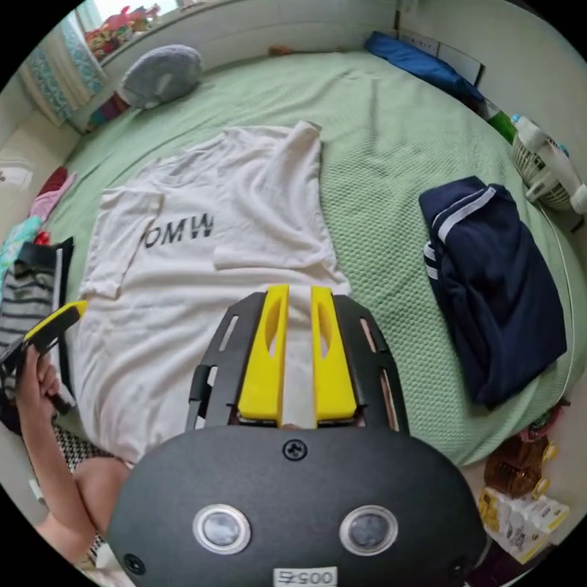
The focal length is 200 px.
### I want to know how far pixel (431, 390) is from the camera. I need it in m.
0.211 m

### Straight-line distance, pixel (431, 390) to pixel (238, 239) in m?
0.343 m

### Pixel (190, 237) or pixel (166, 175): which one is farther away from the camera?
Pixel (166, 175)

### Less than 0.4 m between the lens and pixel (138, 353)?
Yes

